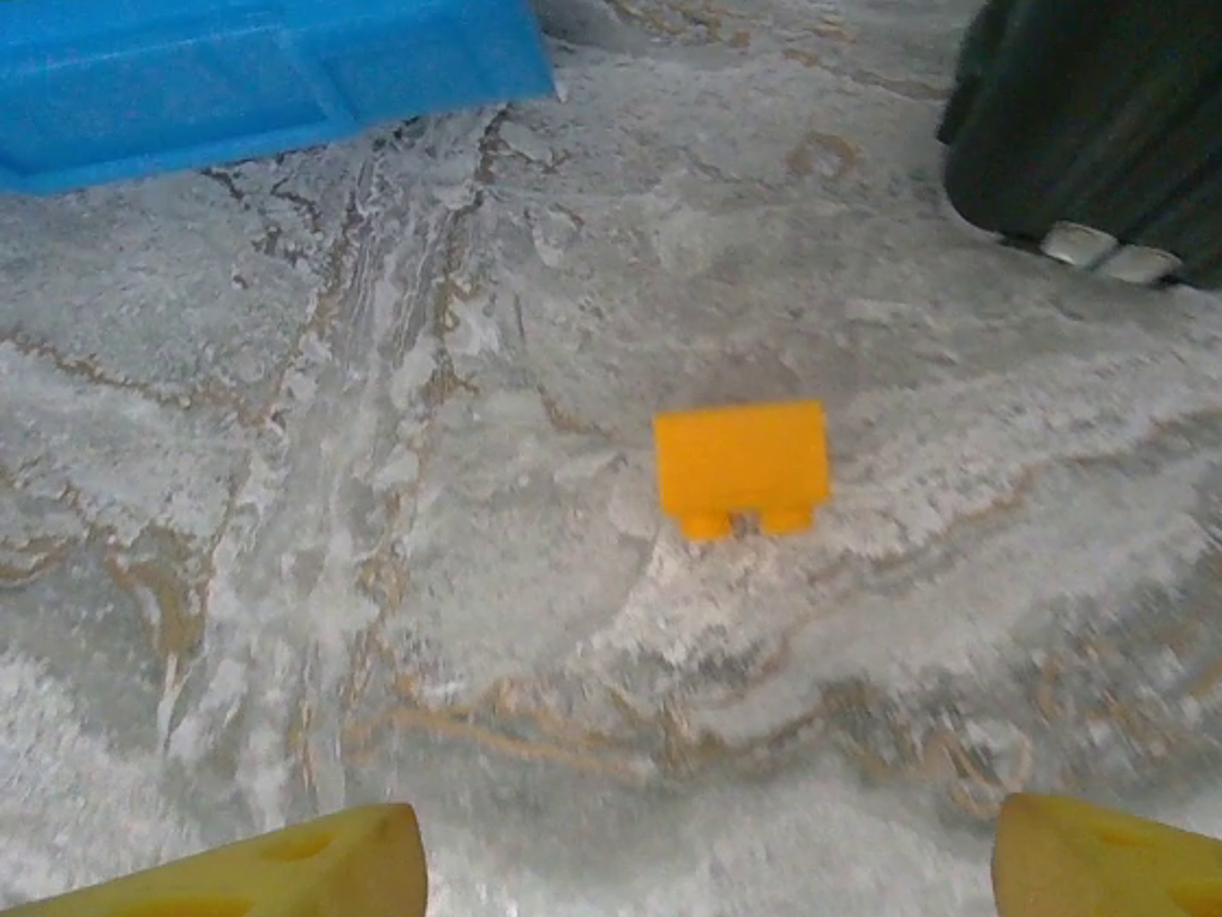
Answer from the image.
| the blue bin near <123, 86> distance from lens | 6 inches. |
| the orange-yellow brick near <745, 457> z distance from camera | 6 inches. |
